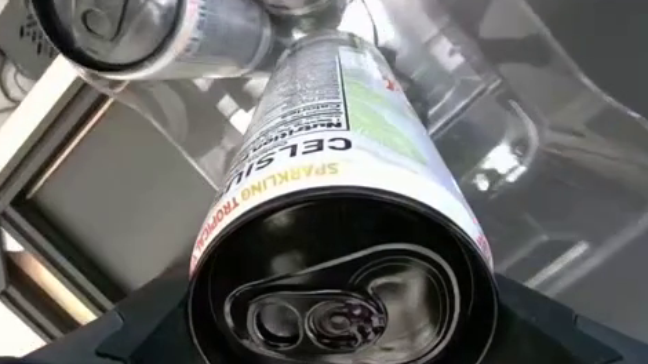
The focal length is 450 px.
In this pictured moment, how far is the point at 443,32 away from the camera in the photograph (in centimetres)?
29.3

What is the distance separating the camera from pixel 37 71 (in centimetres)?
31.3

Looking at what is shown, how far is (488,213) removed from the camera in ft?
1.050

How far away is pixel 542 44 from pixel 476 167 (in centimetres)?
8.5

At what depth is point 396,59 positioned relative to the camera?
299 millimetres

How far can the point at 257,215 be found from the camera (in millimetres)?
75

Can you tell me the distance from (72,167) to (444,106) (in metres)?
0.278

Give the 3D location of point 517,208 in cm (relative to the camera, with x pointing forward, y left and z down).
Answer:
(31.8, -13.3, 1.9)

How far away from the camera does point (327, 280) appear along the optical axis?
78 millimetres

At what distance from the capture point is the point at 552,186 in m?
0.313

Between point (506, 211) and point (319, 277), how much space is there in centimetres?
27.3

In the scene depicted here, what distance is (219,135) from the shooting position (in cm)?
31.8

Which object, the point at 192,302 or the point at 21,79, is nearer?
the point at 192,302

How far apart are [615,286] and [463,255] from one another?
317 millimetres

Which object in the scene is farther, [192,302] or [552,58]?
[552,58]

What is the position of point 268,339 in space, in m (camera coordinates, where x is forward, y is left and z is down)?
(0.083, 0.011, 0.030)
